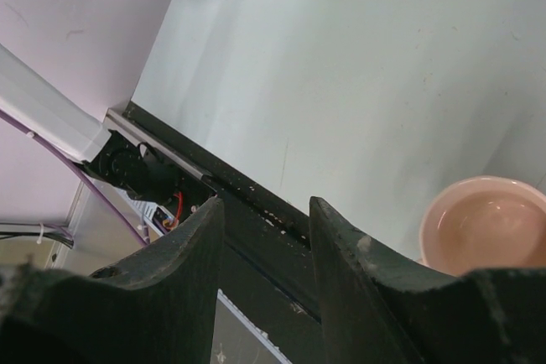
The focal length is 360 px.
How far does the pink cup sit to either side of the jaws?
(A) 18.9 centimeters to the right (B) 18.9 centimeters to the left
(A) 18.9 centimeters to the right
How far is the pink cup in front of your fingers, counting only the gripper's forward direction?
(A) 2.7 centimeters (B) 6.9 centimeters (C) 4.3 centimeters
(B) 6.9 centimeters
